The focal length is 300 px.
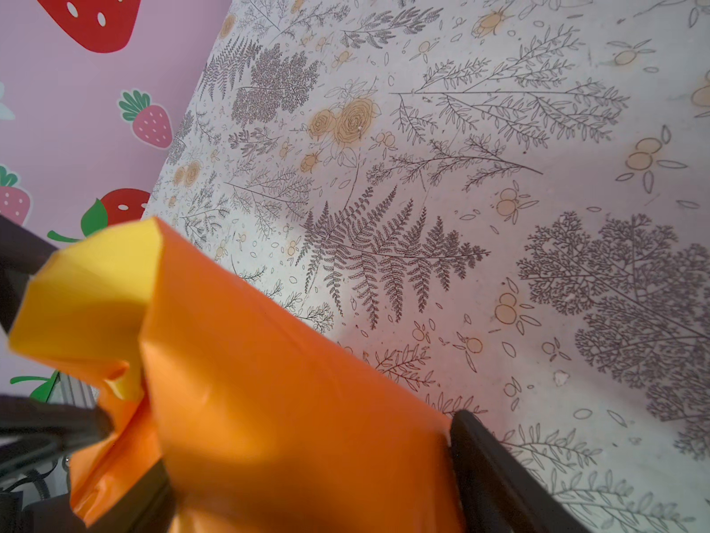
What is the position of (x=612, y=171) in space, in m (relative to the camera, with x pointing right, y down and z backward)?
(0.136, -0.047, -0.166)

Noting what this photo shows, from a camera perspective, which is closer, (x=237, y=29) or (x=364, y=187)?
(x=364, y=187)

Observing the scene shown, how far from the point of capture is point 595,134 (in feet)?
0.570

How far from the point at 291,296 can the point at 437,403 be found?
145mm

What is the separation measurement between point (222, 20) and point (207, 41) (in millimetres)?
47

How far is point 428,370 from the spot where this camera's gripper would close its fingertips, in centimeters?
11.0

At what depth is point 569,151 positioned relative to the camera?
17.8 cm

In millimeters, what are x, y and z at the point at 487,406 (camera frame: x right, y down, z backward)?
(73, 72, -173)

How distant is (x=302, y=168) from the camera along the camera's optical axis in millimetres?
298

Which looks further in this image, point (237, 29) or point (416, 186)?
point (237, 29)

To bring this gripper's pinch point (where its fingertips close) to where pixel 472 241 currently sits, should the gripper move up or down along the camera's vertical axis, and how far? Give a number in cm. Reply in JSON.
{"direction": "up", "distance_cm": 6.4}

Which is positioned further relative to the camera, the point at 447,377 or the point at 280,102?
the point at 280,102

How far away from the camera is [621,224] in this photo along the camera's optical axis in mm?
160

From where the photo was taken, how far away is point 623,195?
0.531 feet

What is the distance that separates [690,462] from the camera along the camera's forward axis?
0.132 metres

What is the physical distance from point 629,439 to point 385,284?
0.463ft

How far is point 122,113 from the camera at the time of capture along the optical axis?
0.473 m

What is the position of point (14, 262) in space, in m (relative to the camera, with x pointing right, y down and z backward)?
(-0.131, -0.001, -0.106)

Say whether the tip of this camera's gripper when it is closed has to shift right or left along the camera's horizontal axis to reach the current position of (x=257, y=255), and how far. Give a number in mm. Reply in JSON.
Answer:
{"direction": "left", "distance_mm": 97}

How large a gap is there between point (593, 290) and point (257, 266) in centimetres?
26.4

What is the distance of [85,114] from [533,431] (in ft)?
2.170

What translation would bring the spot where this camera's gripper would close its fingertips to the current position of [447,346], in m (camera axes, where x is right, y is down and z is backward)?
(0.062, -0.003, -0.094)

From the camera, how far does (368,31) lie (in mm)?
288

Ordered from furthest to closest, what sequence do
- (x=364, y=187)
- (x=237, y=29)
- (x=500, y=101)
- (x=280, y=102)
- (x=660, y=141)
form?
(x=237, y=29) > (x=280, y=102) > (x=364, y=187) > (x=500, y=101) > (x=660, y=141)

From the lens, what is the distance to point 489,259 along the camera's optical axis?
18.9 cm

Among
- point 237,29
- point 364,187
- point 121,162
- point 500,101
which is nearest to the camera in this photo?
point 500,101

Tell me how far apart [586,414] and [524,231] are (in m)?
0.091
